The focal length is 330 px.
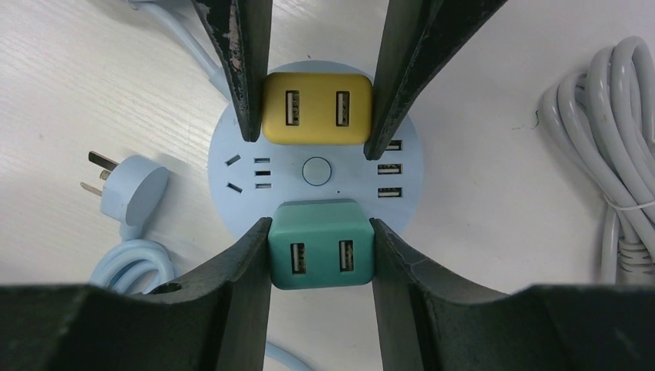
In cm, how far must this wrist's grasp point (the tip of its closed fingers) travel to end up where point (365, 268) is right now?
3.3

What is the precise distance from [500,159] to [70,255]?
0.878 ft

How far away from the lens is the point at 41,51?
7.25 inches

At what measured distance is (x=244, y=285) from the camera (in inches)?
3.46

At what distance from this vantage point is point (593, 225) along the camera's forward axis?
8.03 inches

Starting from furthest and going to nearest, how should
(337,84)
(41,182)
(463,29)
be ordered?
(41,182) → (337,84) → (463,29)

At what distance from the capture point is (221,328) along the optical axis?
0.227 ft

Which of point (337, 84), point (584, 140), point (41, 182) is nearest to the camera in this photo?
point (337, 84)

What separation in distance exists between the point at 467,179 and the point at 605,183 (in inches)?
2.69

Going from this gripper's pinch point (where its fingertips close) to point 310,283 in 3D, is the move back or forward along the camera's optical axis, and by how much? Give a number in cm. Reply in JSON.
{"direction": "back", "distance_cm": 2.5}

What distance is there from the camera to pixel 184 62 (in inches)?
7.31

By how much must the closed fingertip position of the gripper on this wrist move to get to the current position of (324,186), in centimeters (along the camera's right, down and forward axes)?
(0.1, -1.7, 1.5)

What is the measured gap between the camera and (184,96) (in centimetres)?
18.9

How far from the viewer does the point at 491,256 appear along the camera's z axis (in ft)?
0.68

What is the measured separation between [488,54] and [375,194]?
105 millimetres

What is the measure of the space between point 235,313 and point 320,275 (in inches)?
1.92

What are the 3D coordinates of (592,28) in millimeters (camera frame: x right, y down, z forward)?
(149, -88, 184)

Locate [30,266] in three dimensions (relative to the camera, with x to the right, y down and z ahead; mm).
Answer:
(-183, 49, 205)

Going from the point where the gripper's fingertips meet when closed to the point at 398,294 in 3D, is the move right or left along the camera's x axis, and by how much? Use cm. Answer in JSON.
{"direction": "right", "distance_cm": 2.1}

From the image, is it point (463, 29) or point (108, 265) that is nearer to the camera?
point (463, 29)

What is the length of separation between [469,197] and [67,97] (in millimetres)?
241

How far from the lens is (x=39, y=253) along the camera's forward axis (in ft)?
0.67

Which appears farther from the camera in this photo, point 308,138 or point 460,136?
point 460,136

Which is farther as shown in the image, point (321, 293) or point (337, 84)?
point (321, 293)

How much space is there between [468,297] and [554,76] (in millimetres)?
182

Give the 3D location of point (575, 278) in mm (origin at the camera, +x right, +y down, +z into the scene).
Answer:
(159, 58, 210)

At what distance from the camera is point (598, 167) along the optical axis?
6.84 inches
